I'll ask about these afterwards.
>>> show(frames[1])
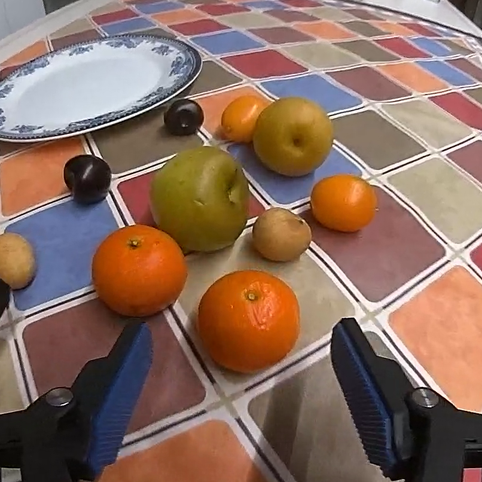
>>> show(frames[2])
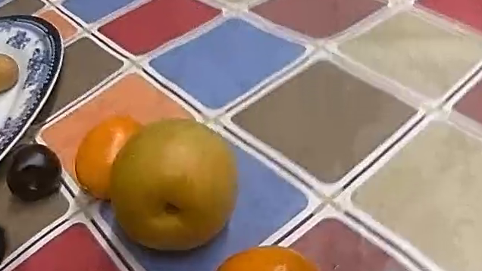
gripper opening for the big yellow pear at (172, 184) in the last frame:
47 millimetres.
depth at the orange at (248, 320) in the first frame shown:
129 millimetres.
